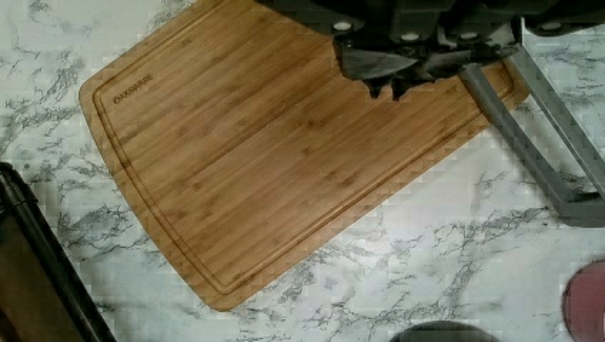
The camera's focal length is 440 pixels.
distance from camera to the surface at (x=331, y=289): 0.46 metres.
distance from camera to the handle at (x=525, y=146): 0.42 metres.
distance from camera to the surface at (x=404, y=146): 0.45 metres.
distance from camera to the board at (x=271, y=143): 0.46 metres.
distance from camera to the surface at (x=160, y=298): 0.47 metres.
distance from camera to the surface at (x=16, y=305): 0.41 metres.
